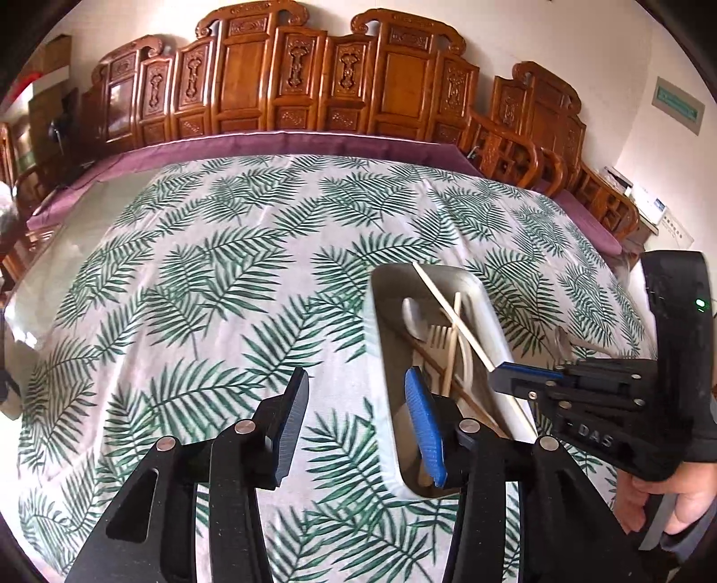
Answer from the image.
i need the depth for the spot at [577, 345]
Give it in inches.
11.9 in
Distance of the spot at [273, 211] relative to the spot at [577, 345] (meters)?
0.494 m
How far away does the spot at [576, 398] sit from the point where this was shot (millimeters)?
110 mm
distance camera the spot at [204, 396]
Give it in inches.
8.2 in
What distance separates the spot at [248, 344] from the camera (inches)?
9.7 in
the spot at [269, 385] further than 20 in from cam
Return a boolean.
False
